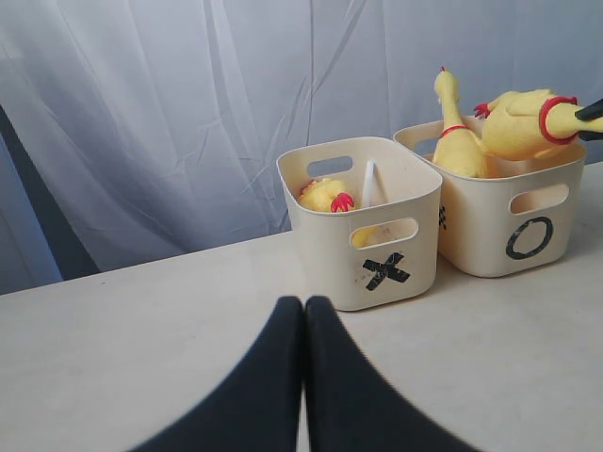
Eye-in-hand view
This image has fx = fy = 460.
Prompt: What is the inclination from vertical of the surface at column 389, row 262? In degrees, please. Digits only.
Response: 6

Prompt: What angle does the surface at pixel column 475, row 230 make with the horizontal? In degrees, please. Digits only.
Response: 84

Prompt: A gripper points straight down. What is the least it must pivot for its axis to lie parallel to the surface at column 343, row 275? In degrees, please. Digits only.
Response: 7

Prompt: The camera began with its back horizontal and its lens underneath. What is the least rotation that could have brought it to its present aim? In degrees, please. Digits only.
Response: 63

